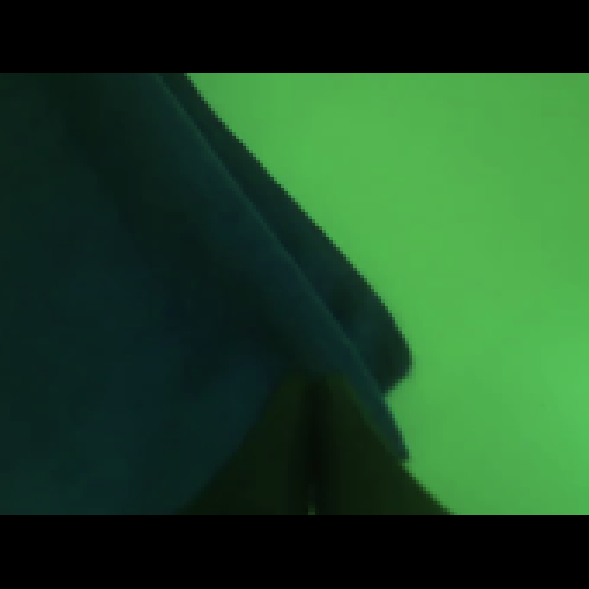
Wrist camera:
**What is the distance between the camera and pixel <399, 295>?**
22.7cm

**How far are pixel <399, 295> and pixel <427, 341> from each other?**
2.1cm

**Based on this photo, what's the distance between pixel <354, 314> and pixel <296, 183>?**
5.7cm

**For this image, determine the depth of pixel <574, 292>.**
24.2cm

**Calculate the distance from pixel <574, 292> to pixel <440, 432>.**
8.3cm

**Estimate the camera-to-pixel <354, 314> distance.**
20.5cm

